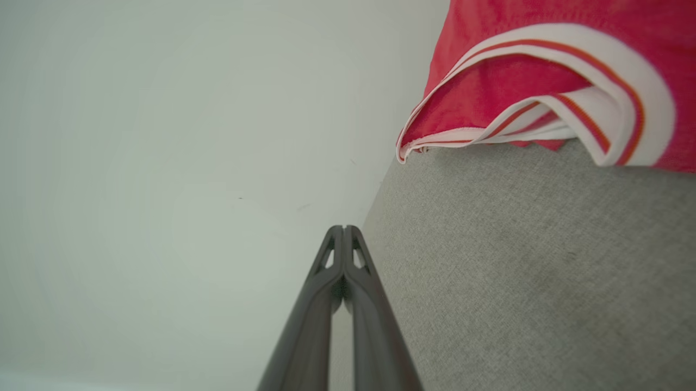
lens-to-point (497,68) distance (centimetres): 12
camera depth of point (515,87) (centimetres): 12
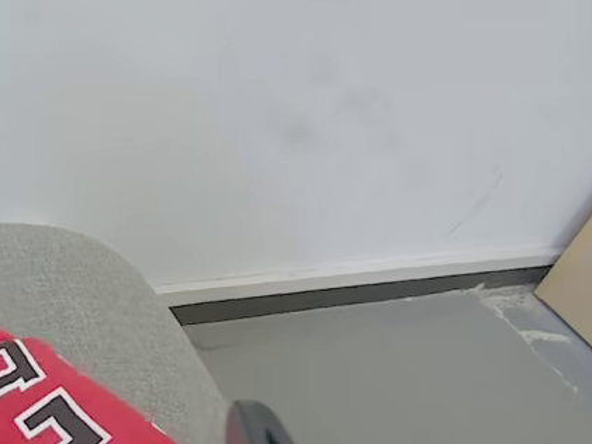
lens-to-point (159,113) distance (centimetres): 71
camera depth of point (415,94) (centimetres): 88
